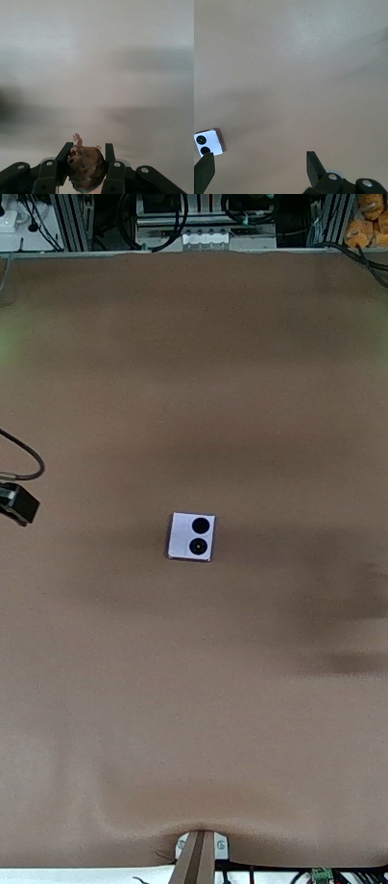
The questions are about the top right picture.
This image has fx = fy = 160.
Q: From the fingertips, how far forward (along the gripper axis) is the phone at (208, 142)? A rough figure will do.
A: Still 12 in.
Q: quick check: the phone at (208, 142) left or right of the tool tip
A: Left, as far as I can tell.
